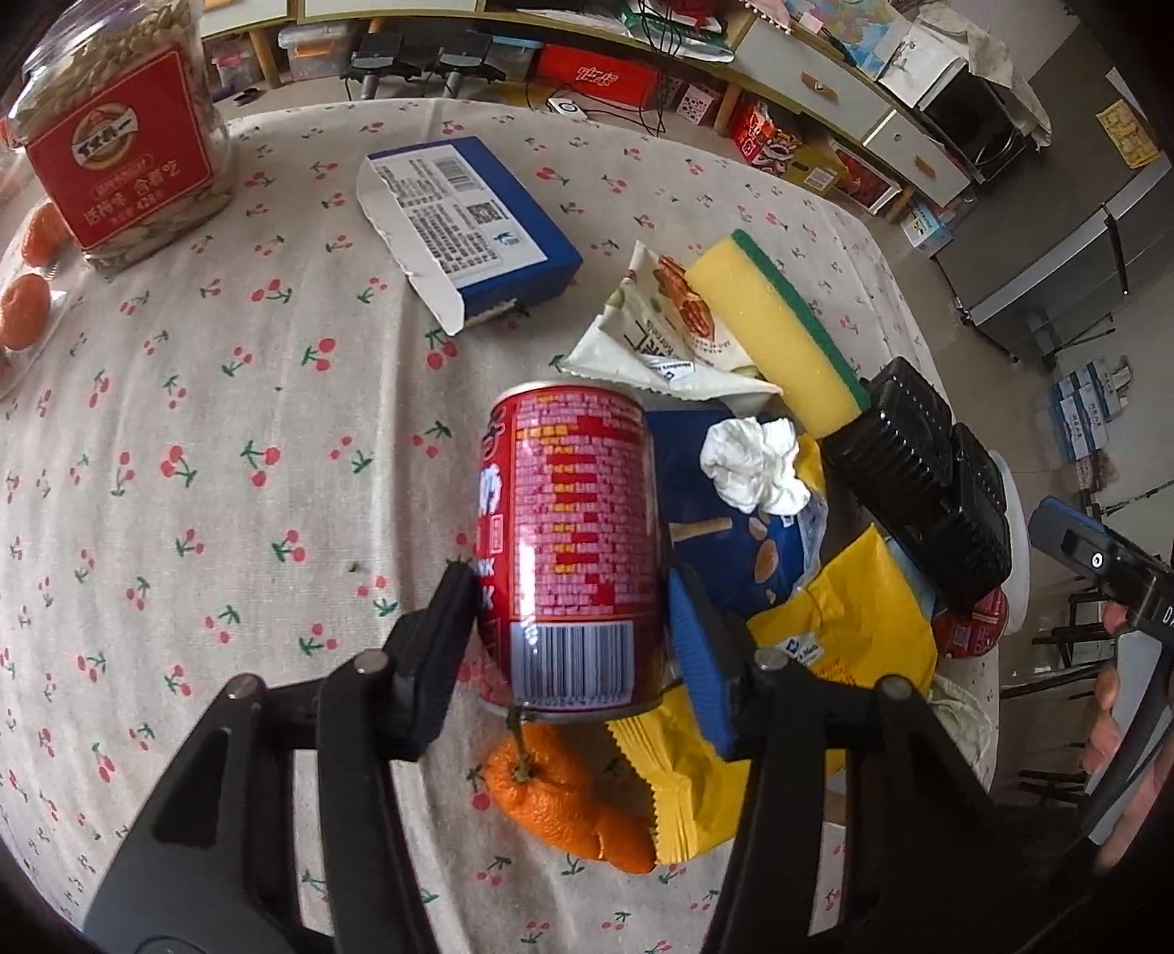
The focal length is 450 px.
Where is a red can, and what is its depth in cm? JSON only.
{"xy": [569, 555], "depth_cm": 10.1}
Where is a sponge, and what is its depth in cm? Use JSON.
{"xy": [739, 282], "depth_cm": 15.1}
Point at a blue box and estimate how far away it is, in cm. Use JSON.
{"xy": [478, 249], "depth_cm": 14.4}
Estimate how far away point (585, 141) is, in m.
0.221
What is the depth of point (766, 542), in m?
0.152
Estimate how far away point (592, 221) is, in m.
0.200
